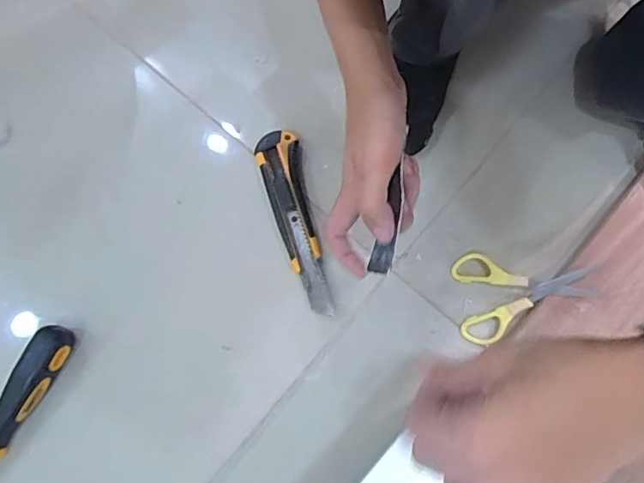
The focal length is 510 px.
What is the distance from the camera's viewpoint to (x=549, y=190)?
47.0cm

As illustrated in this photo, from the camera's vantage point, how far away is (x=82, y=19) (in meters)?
0.553

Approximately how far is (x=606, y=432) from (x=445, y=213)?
27.4 cm

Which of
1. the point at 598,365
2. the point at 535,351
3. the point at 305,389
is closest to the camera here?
the point at 598,365

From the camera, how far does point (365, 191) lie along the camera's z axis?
32.3 cm

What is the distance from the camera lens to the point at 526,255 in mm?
453

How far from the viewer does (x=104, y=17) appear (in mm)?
558

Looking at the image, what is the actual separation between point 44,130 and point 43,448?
0.961ft

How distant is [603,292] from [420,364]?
170 millimetres

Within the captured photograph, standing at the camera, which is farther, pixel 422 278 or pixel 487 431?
pixel 422 278

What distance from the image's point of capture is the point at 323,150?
49.7cm

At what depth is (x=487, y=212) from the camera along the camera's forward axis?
1.548ft

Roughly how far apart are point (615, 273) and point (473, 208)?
0.448ft

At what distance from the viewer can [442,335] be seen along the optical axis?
1.478 ft

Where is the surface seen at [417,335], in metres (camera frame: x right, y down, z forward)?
(0.087, 0.081, 0.455)

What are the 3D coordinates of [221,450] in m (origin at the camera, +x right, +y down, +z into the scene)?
(-0.076, 0.166, 0.446)

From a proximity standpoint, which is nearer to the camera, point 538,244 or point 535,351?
point 535,351

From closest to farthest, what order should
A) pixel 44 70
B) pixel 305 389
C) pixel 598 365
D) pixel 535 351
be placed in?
1. pixel 598 365
2. pixel 535 351
3. pixel 305 389
4. pixel 44 70

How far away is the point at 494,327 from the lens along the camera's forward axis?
437mm

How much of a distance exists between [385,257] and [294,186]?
0.154 m

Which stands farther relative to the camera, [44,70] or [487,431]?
[44,70]

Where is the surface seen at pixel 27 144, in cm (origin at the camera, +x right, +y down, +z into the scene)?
(-28.5, -9.9, 53.8)

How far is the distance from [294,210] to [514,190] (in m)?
0.211
